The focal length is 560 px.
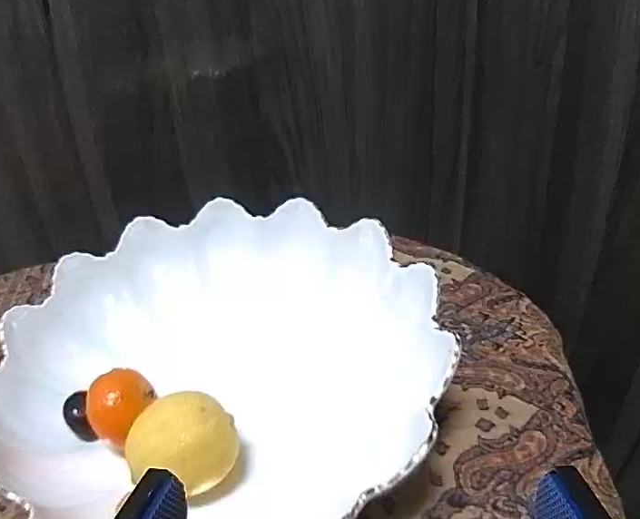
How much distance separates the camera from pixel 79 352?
1.178ft

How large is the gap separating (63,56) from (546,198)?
49.7 cm

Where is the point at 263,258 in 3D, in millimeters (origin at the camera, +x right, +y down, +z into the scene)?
(-41, -1, 409)

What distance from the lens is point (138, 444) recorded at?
0.263m

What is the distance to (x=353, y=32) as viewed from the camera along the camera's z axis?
1.831 ft

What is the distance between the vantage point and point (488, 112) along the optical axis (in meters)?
0.589

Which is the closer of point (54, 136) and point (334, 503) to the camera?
point (334, 503)

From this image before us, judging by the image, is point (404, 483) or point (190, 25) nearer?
point (404, 483)

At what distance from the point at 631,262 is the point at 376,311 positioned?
8.57 inches

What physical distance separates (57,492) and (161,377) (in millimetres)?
116

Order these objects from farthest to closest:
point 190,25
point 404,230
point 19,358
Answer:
point 404,230 → point 190,25 → point 19,358

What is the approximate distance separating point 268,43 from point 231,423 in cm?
40.7

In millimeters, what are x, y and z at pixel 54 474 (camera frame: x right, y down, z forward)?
(-156, 119, 280)

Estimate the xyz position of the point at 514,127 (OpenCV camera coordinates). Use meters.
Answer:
(0.196, -0.139, 0.539)

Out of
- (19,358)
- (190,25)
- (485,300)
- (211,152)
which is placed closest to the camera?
(19,358)

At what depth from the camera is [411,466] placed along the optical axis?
8.90 inches

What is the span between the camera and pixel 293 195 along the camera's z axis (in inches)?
25.66

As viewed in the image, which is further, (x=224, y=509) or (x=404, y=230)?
(x=404, y=230)

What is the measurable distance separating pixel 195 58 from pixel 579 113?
0.369m

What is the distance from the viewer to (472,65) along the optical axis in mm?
600

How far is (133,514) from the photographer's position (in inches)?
3.53

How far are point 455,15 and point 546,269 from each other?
0.971ft

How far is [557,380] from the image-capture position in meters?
0.337
